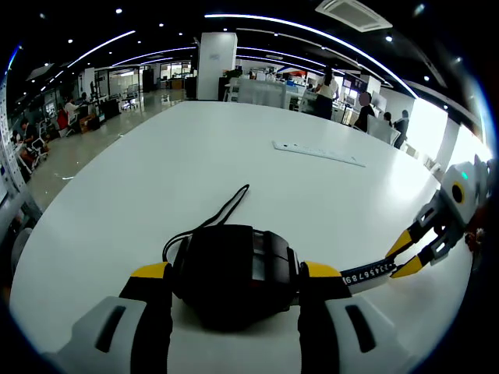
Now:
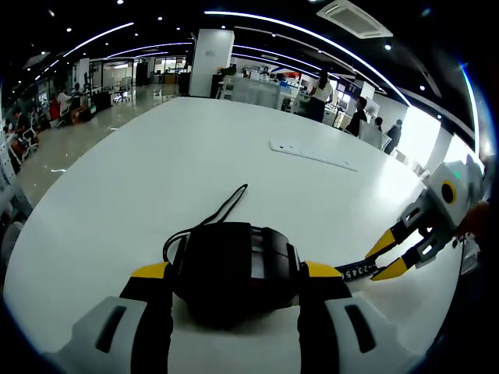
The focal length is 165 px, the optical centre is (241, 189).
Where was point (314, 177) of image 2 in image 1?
[321, 175]
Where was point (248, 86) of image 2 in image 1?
[254, 87]
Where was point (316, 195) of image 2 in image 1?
[323, 194]
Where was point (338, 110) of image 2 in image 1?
[346, 106]
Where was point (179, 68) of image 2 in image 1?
[185, 73]
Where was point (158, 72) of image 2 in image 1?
[165, 77]
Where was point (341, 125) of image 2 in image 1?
[350, 121]
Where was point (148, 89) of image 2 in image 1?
[156, 95]
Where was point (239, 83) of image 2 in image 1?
[245, 85]
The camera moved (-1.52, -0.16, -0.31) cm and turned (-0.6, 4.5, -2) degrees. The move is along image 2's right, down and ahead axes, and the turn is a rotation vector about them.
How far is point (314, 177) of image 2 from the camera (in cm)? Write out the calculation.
In image 1: (321, 175)
Lens distortion: too large to triangulate
Depth by eye ~ 32.6 cm
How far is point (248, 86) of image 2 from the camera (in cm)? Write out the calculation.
In image 1: (254, 87)
Lens distortion: too large to triangulate
Depth by eye ~ 135.2 cm
